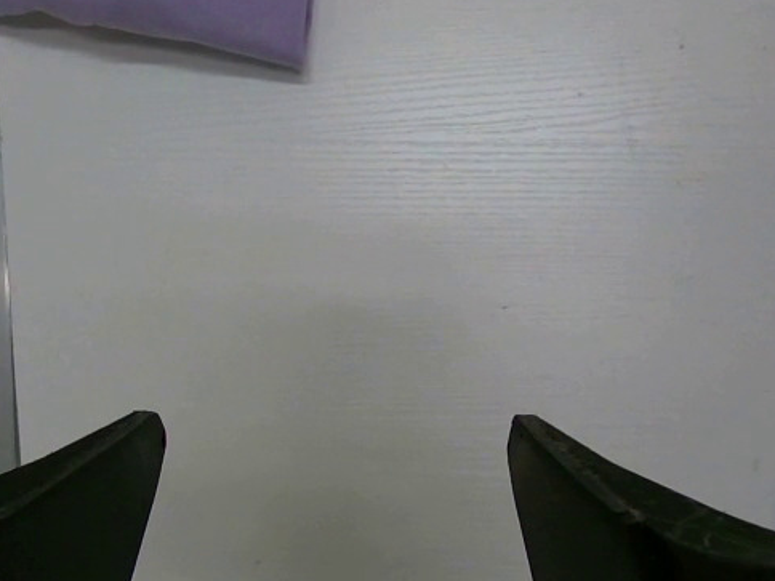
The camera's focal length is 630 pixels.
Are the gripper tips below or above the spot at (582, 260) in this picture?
below
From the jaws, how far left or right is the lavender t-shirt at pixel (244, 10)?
5.5 centimetres to the left
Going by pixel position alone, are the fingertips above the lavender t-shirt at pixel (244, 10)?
no
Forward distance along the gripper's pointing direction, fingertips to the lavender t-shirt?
26.7 centimetres
